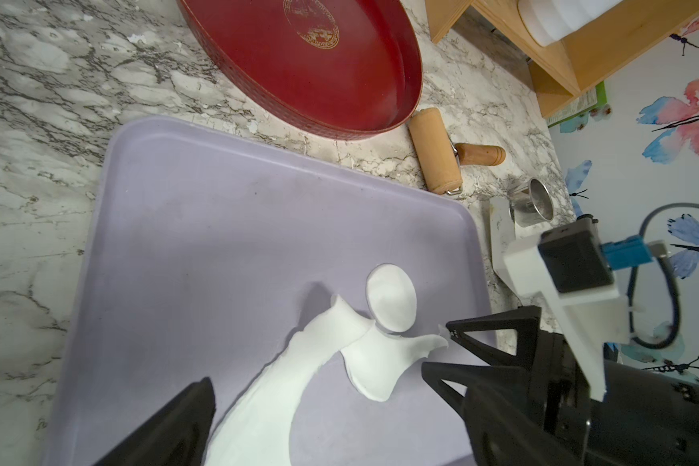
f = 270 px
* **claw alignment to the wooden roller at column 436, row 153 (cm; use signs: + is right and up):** (12, 3)
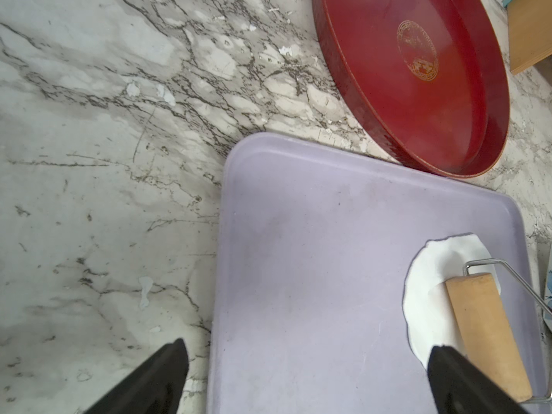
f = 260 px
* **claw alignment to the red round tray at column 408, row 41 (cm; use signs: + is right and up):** (12, 11)
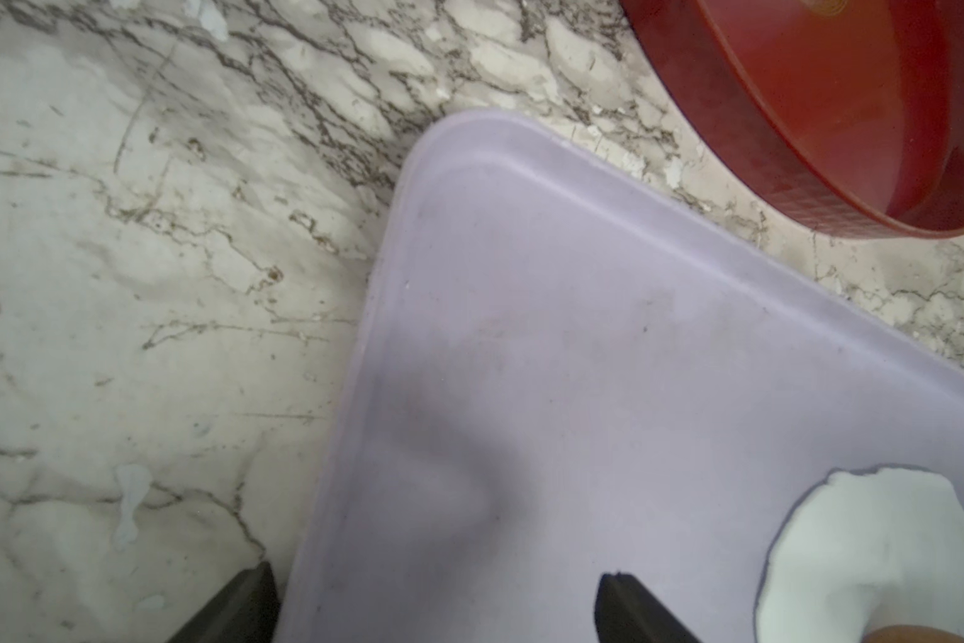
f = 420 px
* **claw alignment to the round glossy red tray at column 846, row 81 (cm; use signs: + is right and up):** (21, 11)
